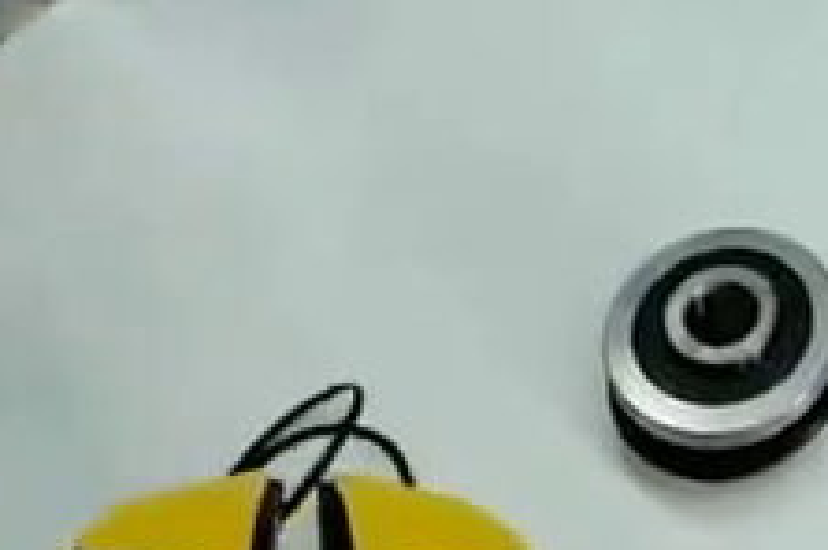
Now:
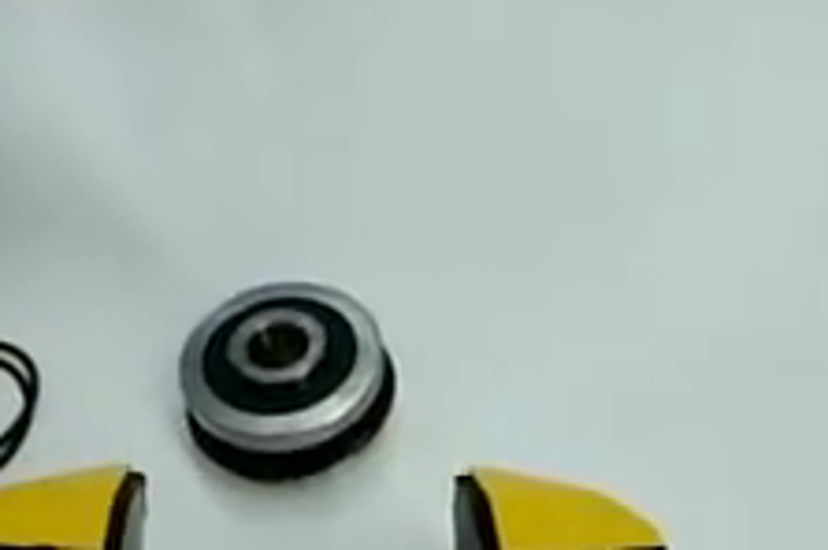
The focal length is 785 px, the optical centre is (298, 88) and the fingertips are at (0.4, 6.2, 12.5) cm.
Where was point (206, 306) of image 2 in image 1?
[610, 287]
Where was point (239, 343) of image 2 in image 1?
[675, 320]
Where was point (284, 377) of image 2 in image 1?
[736, 354]
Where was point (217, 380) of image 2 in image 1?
[654, 370]
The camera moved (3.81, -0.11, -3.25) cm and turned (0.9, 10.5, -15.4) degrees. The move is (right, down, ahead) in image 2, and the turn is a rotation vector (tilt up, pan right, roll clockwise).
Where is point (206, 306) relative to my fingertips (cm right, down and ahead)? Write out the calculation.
Match in image 1: (610, 287)
Lens distortion: too large to triangulate
Depth by eye ~ 18.9 cm
Right of the camera ~ -2.3 cm
Down from the camera ~ 5.4 cm
From the fingertips = (right, down, depth) - fingertips = (-2.3, 5.4, 18.9) - (0.4, 6.2, 12.5) = (-2.7, -0.8, 6.4) cm
If I closed now, would that point be between the fingertips? no
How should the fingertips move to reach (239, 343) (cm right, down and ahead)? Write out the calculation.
Match in image 1: (675, 320)
Lens distortion: too large to triangulate
Depth by eye ~ 15.2 cm
Right of the camera ~ -1.2 cm
Down from the camera ~ 5.1 cm
From the fingertips = (right, down, depth) - fingertips = (-1.2, 5.1, 15.2) - (0.4, 6.2, 12.5) = (-1.6, -1.1, 2.7) cm
If I closed now, would that point be between the fingertips? no
